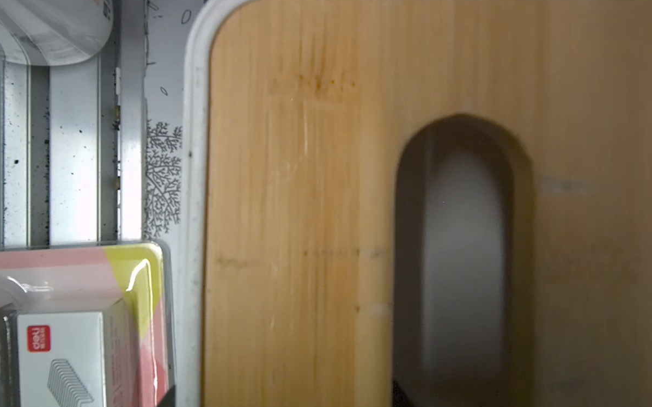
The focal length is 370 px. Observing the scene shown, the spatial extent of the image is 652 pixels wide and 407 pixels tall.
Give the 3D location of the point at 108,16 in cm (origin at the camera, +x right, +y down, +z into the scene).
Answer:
(-8.3, -6.7, 12.8)

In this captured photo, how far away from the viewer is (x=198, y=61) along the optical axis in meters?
0.076

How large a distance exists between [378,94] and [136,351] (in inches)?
4.86

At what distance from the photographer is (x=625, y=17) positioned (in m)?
0.089

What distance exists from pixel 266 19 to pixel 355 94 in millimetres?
25

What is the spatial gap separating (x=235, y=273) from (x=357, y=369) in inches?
1.30

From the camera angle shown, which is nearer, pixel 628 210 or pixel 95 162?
pixel 628 210

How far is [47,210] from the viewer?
0.134 meters

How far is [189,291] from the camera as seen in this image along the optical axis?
0.079 meters

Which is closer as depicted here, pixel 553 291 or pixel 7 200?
pixel 553 291

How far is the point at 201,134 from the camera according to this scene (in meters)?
0.077

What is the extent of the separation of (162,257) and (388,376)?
0.306 feet

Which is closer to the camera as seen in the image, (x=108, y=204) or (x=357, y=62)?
(x=357, y=62)

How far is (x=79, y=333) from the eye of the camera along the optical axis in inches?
4.61

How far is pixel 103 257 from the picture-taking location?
129mm

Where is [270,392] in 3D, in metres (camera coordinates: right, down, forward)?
(-0.013, 0.039, 0.080)

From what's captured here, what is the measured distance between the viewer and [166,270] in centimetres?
13.6

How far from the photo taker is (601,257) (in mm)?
89

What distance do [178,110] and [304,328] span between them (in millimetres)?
97

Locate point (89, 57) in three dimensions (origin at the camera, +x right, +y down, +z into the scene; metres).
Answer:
(-0.094, -0.054, 0.133)

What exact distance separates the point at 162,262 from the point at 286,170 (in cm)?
8.1
